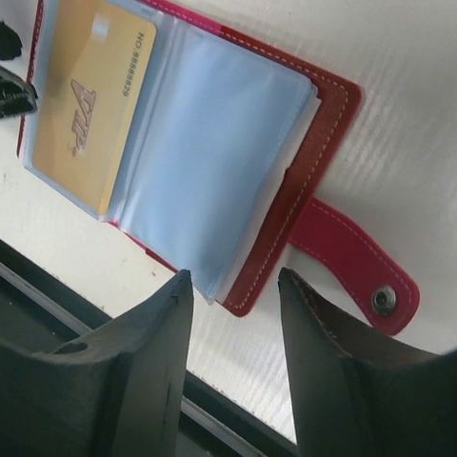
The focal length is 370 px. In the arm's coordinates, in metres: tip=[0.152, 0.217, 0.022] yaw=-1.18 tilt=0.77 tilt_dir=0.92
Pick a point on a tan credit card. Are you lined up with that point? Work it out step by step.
Tan credit card: at (102, 43)
Spot straight below the gripper: (242, 273)
Offset right in the image ≈ -0.060 m
Offset up in the image ≈ 0.093 m
Image right, in the arm's axes = (cos(yaw), sin(yaw)) = (cos(-1.18), sin(-1.18)) = (0.381, -0.925)
Image up, in the arm's axes = (-sin(yaw), cos(yaw)) = (0.925, 0.381)
Move = offset right × image right + offset up × image up = -0.060 × (0.381, -0.925) + 0.093 × (0.925, 0.381) = (0.063, 0.091) m
New position = tip + move = (0.152, 0.217) + (0.063, 0.091) = (0.215, 0.308) m
Length of the move = √(0.063² + 0.091²) = 0.111 m
Lined up (within 0.02 m)? 0.111 ≥ 0.02, so no
